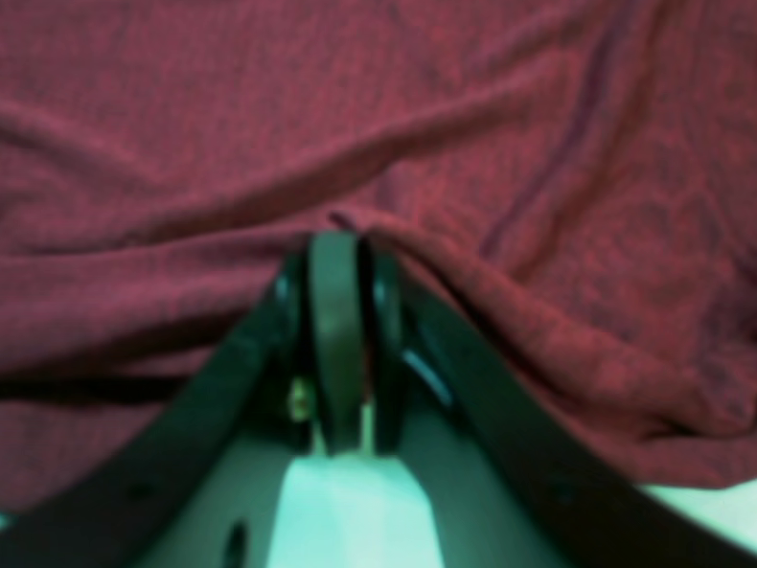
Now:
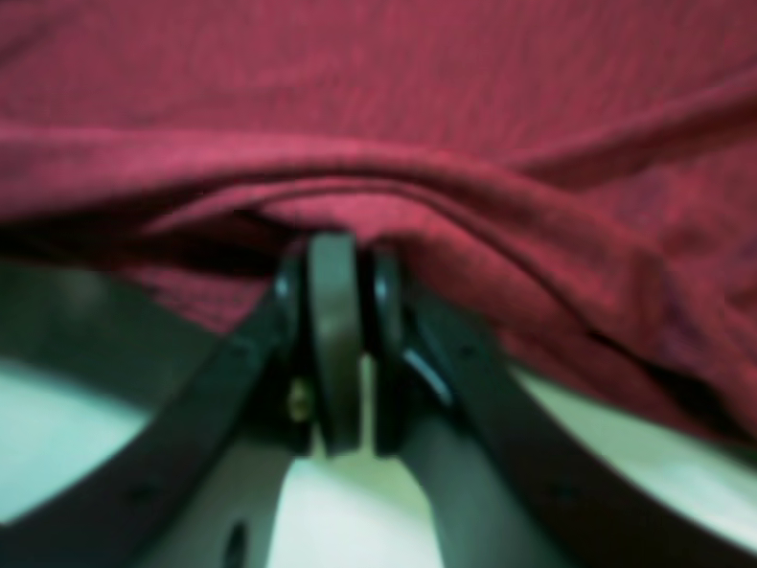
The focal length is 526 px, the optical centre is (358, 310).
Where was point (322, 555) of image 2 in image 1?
out of view
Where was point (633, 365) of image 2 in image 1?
hidden
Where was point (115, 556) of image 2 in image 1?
on the gripper
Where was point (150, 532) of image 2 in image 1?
on the gripper
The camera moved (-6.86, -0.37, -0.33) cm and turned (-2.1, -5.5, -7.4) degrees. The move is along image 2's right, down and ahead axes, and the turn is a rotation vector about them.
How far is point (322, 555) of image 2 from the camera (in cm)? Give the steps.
Match in image 1: out of view, so can't triangulate
Depth by eye ≈ 18.5 cm
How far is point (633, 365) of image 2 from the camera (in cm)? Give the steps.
Match in image 1: hidden, so can't triangulate
Depth by eye ≈ 15.5 cm
